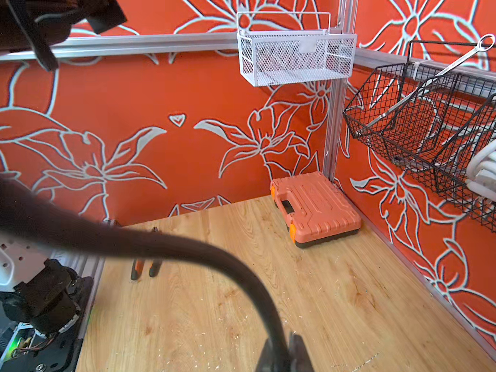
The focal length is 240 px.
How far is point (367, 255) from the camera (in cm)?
62.6
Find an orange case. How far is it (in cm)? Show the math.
Position in the image: (324, 215)
Edge pixels: (282, 212), (348, 200)
Span in pixels = sqrt((348 - 282)^2 + (212 - 200)^2) = 67 px
Physical span ≈ 19.5 cm
Distance from the camera = focal length * physical span / span in pixels = 240 * 19.5 / 67 = 69.9 cm
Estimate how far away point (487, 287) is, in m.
0.46
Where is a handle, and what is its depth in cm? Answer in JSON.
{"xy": [240, 14], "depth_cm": 58.2}
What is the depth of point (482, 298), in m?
0.47
